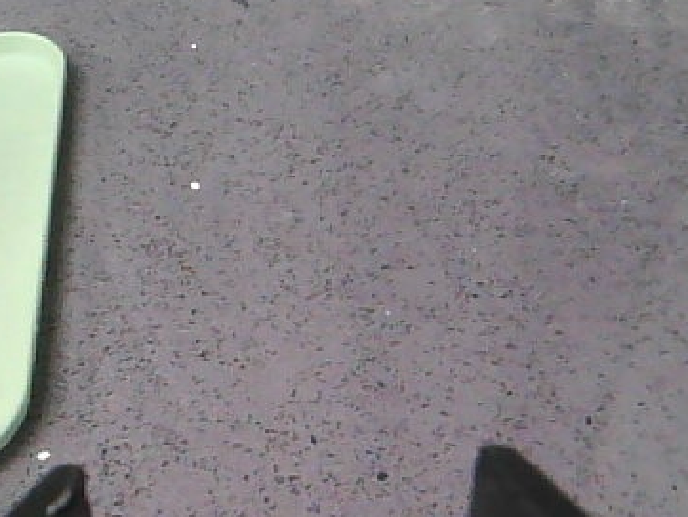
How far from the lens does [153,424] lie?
0.33 meters

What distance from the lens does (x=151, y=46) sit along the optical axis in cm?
49.1

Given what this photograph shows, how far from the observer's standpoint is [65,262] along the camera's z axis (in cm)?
38.4

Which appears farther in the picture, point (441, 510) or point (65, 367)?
point (65, 367)

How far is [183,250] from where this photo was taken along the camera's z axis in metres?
0.39

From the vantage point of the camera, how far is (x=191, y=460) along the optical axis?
0.32 meters

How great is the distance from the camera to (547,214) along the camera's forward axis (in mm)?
397

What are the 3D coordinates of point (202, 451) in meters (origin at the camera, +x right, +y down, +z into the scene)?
(-0.049, 0.067, 0.321)

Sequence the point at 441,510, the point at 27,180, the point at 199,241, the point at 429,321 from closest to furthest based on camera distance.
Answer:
the point at 441,510
the point at 429,321
the point at 199,241
the point at 27,180

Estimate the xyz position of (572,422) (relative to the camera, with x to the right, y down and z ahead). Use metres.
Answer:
(0.078, 0.056, 0.328)

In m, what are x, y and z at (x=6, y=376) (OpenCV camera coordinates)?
(-0.125, 0.044, 0.340)

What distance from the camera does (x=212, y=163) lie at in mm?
426

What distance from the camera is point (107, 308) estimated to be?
14.42 inches

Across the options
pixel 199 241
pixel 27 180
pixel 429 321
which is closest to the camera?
pixel 429 321

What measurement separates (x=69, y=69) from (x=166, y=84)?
55 mm

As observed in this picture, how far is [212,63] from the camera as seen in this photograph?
0.48 metres

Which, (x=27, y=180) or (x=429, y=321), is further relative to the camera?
(x=27, y=180)

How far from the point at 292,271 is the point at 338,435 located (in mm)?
80

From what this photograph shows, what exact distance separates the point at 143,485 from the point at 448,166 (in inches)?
7.67

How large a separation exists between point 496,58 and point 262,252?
170mm

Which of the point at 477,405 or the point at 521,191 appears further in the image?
the point at 521,191

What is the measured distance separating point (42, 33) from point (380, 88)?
0.623 ft

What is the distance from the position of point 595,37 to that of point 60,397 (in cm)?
31.6
